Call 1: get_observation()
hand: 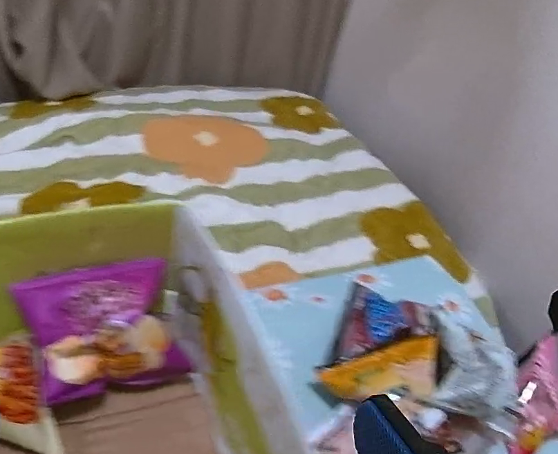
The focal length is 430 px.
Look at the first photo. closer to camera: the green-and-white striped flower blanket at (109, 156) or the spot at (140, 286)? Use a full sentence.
For the green-and-white striped flower blanket at (109, 156) versus the spot at (140, 286), closer to the camera is the spot at (140, 286).
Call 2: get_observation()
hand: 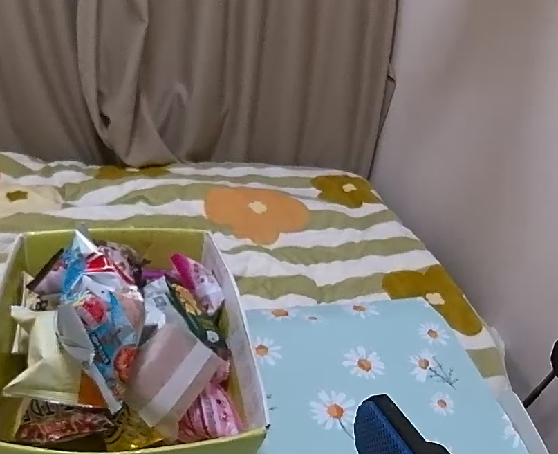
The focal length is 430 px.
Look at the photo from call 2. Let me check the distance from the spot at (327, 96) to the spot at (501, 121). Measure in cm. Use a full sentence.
The spot at (327, 96) and the spot at (501, 121) sit about 74.6 centimetres from each other.
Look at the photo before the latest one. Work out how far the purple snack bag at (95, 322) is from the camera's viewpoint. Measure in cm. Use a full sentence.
In camera coordinates, the purple snack bag at (95, 322) has a depth of 32.2 centimetres.
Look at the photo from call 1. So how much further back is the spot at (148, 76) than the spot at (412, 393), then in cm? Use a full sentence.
Subtracting the depth of the spot at (412, 393) from that of the spot at (148, 76) gives 100.6 centimetres.
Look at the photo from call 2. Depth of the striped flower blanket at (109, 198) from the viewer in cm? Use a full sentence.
The distance between the lens and the striped flower blanket at (109, 198) is 122.9 centimetres.
